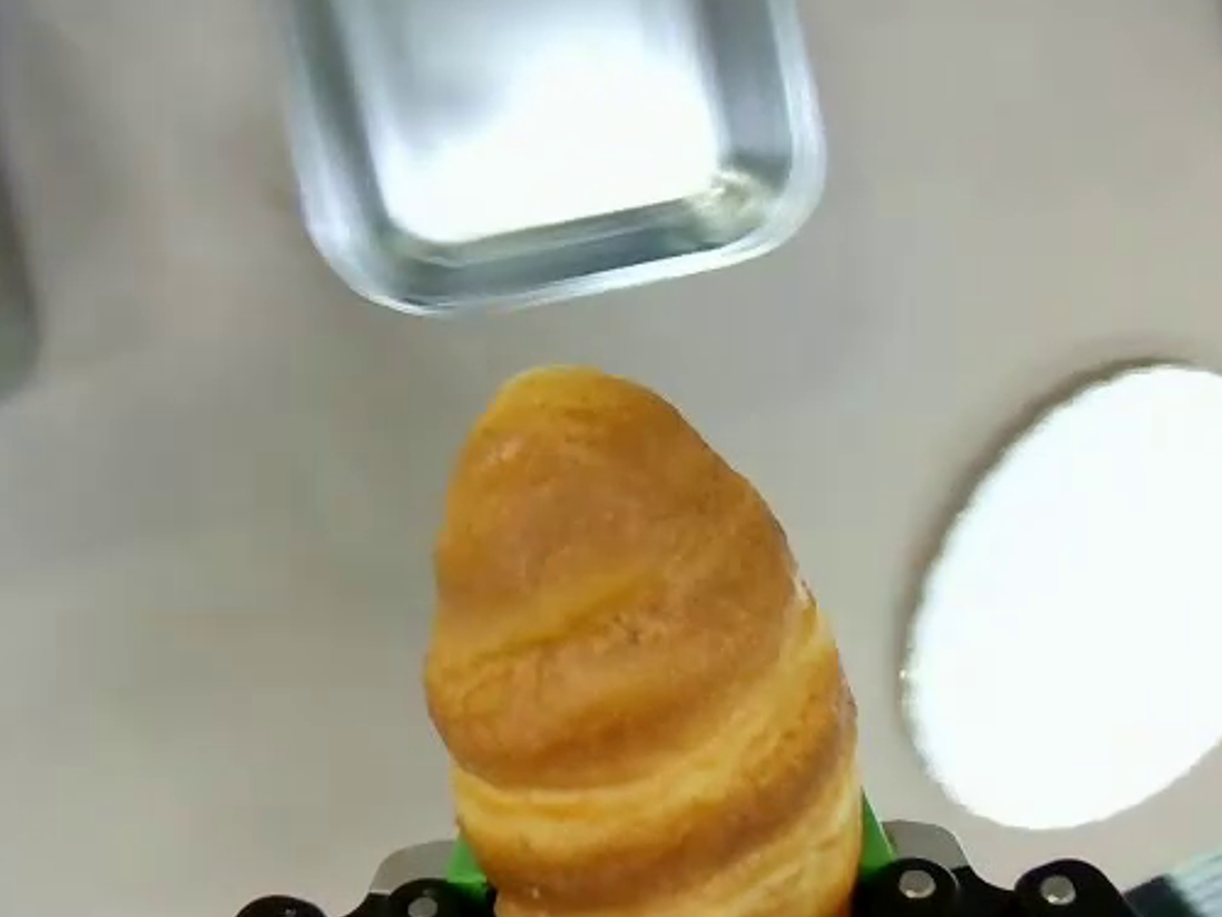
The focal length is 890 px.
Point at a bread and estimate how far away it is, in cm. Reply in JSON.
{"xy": [639, 690], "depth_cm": 9.3}
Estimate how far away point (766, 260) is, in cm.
27.6
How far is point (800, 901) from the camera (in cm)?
9.8
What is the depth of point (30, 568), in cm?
28.1
